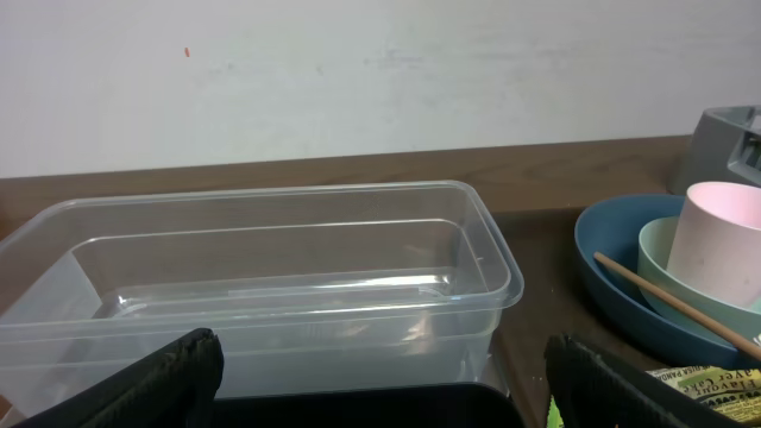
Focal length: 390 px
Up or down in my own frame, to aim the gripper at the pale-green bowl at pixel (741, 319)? down
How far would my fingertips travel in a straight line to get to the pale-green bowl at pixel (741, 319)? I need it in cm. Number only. 28.8
